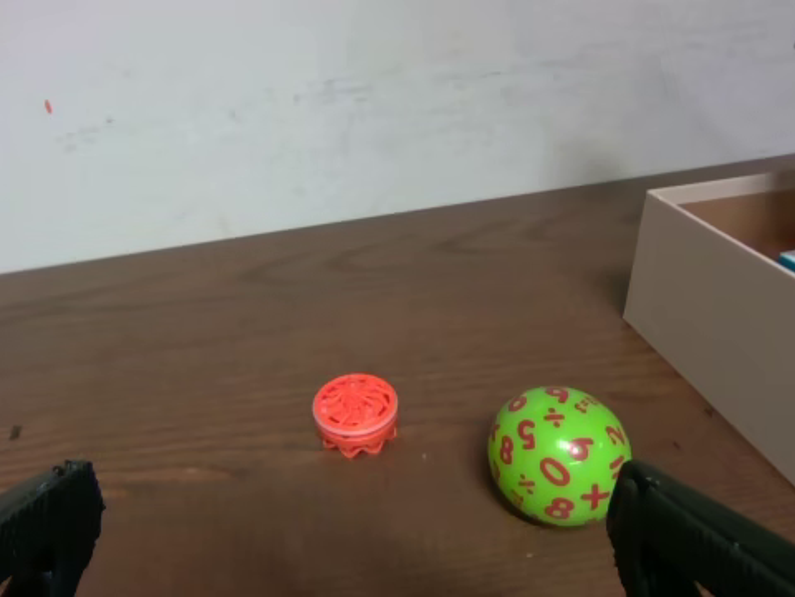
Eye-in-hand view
Q1. After a 90-degree counterclockwise rotation of the image, is the orange disc positioned above or below the ball?
A1. below

Q2. Numbering the items starting from the image's left edge, which gets number 1, the ball or the orange disc?
A2. the orange disc

